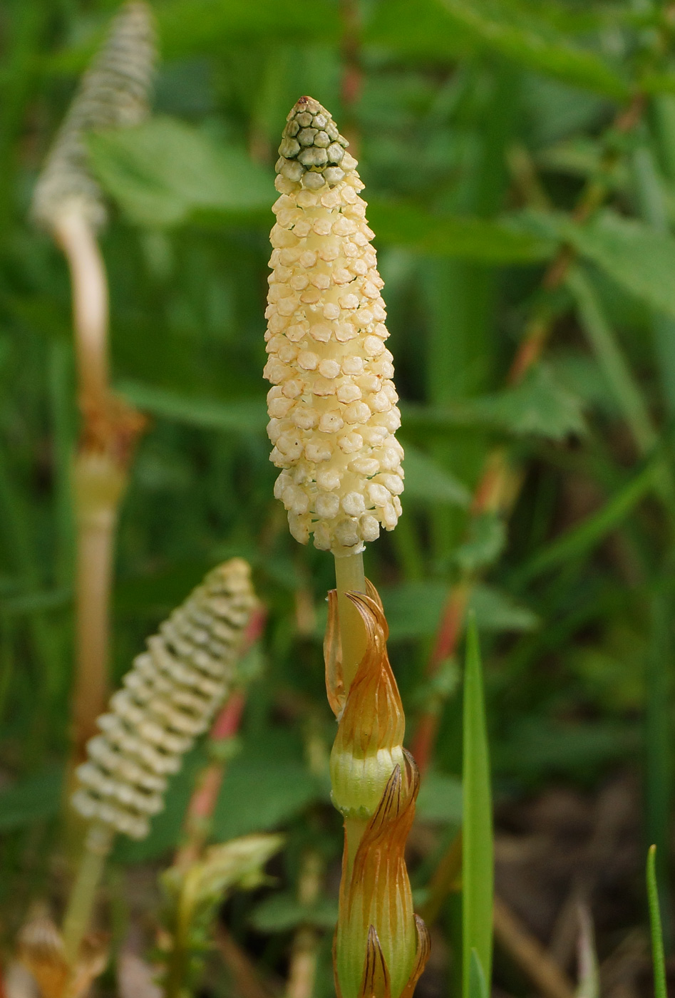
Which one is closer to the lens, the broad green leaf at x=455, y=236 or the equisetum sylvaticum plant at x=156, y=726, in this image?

equisetum sylvaticum plant

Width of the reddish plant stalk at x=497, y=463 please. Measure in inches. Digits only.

0.1

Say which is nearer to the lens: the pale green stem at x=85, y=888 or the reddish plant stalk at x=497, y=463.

pale green stem

